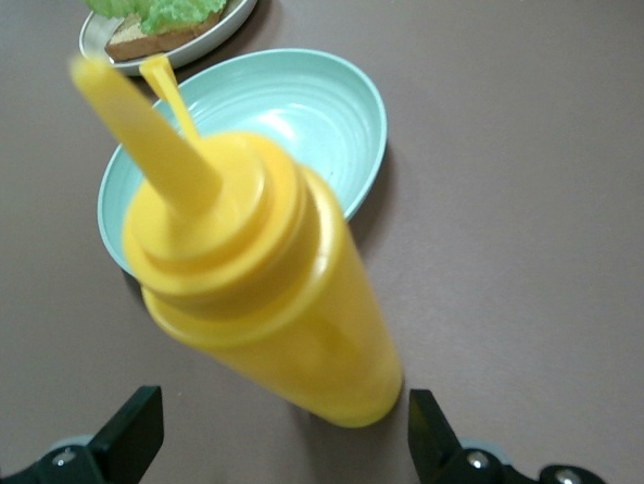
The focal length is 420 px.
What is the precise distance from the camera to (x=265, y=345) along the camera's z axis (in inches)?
3.26

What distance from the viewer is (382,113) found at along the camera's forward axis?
0.25 meters

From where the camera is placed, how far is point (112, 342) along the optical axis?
25.4cm

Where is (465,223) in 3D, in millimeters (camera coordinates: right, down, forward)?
(79, -10, 233)

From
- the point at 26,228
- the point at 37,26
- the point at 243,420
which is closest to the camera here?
the point at 243,420

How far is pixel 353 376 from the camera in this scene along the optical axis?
12.7 centimetres

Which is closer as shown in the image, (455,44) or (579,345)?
(579,345)

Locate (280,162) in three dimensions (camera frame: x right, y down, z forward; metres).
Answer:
(-0.008, -0.016, 0.084)

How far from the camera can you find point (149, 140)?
65 millimetres

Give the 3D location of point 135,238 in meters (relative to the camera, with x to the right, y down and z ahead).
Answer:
(-0.036, -0.001, 0.080)

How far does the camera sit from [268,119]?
12.24 inches

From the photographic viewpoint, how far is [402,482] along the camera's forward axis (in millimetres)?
178

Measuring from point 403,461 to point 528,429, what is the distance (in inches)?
2.15

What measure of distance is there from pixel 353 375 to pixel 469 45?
10.77 inches

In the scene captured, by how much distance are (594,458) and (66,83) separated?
0.52 m

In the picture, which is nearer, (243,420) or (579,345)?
(579,345)

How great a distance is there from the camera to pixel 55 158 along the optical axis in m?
0.37

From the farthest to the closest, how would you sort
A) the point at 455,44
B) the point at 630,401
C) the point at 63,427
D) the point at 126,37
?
the point at 126,37, the point at 455,44, the point at 63,427, the point at 630,401

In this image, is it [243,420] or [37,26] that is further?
[37,26]

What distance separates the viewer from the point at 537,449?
6.75 inches

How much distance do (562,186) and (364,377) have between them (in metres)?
0.17

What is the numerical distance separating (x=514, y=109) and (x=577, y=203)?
78 mm

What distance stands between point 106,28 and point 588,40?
43.4 cm
